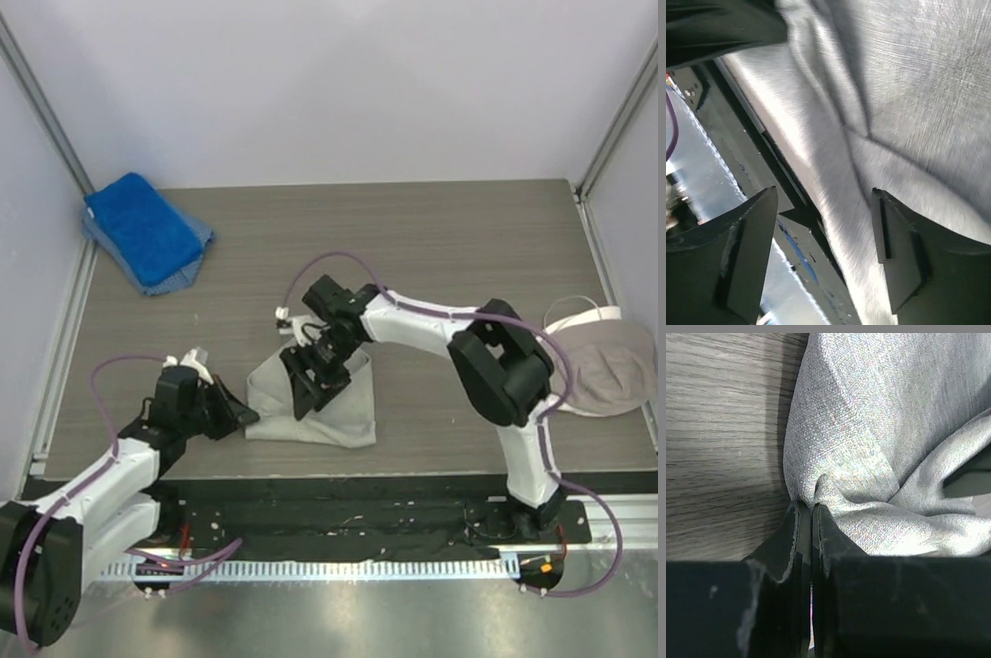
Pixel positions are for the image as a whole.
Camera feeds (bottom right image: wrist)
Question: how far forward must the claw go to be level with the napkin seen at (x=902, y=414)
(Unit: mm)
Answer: 63 mm

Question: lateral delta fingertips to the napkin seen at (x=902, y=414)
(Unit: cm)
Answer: Right 6 cm

